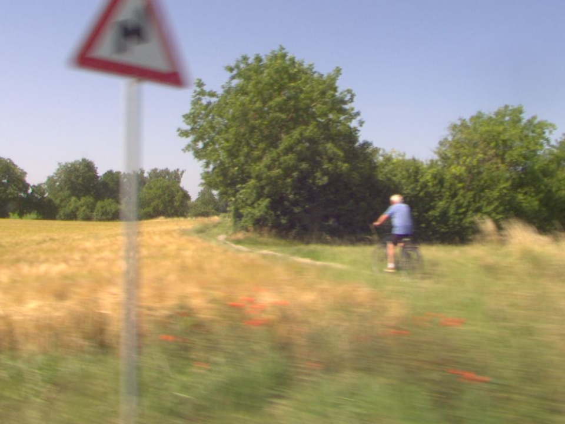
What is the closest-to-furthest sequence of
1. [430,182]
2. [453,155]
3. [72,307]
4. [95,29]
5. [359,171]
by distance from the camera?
[95,29] < [72,307] < [359,171] < [430,182] < [453,155]

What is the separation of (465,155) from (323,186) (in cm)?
1098

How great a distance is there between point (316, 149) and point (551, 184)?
19270 millimetres

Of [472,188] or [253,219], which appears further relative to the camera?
[472,188]

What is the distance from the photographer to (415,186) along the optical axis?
34.9 meters

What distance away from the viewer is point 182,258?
11.4m

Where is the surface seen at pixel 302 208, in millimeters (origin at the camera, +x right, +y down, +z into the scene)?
(1104, -173, 31390)

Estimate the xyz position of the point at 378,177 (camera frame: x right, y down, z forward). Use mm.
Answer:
(6162, -2145, 37370)

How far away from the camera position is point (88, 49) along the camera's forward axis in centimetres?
312

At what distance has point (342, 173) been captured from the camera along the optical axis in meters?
30.8

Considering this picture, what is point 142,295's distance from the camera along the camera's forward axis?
5351mm

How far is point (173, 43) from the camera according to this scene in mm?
3577

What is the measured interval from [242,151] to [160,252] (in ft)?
59.3

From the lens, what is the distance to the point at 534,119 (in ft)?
140

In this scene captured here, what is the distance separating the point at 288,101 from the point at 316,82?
2.06 metres

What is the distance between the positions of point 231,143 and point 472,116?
22.5 meters

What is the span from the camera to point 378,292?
19.3 ft

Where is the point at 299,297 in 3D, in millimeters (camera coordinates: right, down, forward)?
(160, 746, 5310)

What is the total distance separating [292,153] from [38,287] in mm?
27433

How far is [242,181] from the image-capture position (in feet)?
103

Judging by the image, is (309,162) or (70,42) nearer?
(70,42)

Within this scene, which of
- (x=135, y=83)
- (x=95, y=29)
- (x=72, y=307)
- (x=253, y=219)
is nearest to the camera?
(x=95, y=29)

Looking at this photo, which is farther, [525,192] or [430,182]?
[525,192]
